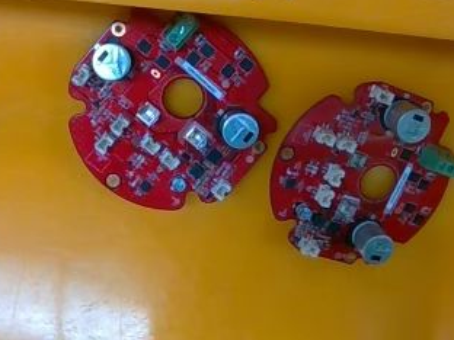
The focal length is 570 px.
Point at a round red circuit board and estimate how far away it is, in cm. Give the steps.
Position in the image: (130, 137)
Endpoints: (92, 47), (246, 172)
Apparent size = sqrt((246 - 92)^2 + (172 - 47)^2) = 198 px
Actual size: about 9.0 cm
Depth = focal length * actual size / apparent size = 570 * 9.0 / 198 = 25.9 cm
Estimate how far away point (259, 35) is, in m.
0.263
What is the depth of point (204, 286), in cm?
29.8
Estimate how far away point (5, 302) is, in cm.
29.9
